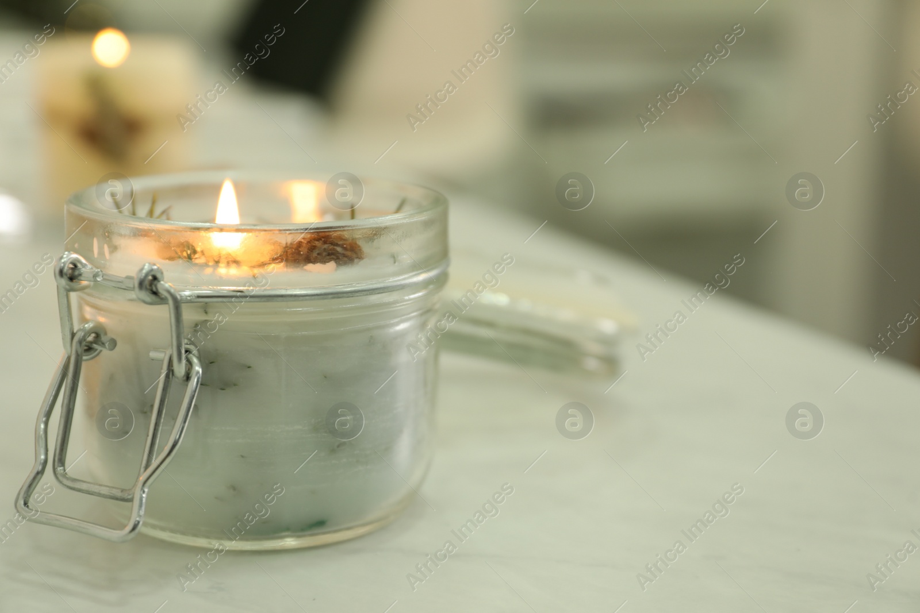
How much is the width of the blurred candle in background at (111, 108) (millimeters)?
around 84 millimeters
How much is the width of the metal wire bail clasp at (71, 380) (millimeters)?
around 34 millimeters
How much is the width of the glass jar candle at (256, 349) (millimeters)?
around 101 millimeters
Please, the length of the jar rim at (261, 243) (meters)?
around 0.092 meters
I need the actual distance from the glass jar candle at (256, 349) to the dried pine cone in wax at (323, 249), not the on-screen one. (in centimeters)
around 2.9 centimeters
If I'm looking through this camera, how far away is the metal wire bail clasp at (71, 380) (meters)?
around 0.331 meters
